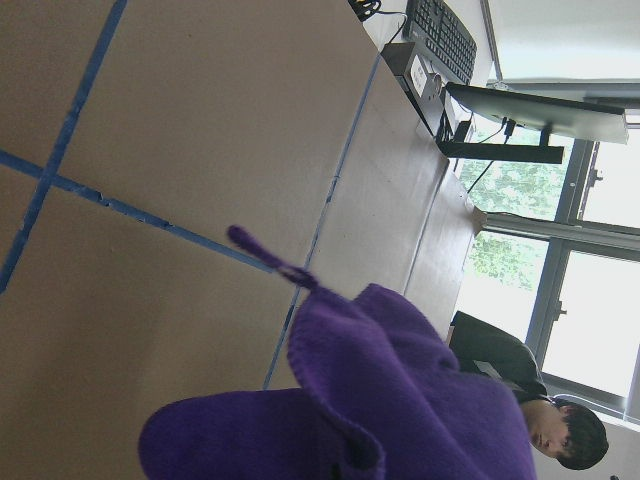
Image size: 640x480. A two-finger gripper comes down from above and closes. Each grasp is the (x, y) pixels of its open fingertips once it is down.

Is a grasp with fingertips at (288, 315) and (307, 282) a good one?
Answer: No

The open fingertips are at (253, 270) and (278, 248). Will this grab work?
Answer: Yes

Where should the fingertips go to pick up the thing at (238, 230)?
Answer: [[259, 272], [270, 245]]

